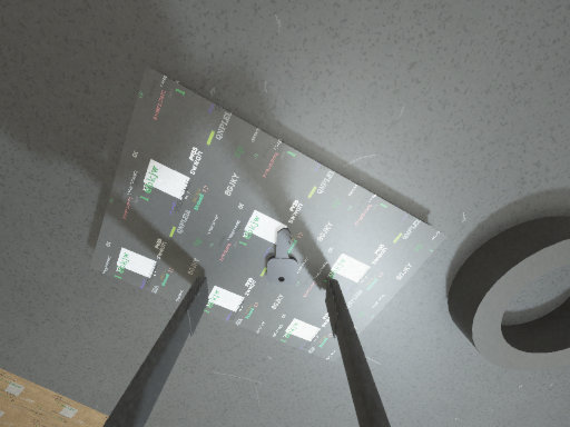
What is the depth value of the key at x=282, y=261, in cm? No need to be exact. Depth: 14 centimeters.
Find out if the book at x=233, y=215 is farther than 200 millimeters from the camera No.
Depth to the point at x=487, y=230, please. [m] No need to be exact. Close to 0.15 meters.
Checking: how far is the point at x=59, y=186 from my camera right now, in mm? That's 137 millimeters.
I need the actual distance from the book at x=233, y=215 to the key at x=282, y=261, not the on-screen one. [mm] Looks like 40 millimeters.
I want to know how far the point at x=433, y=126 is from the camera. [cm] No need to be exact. Maybe 13 centimeters.
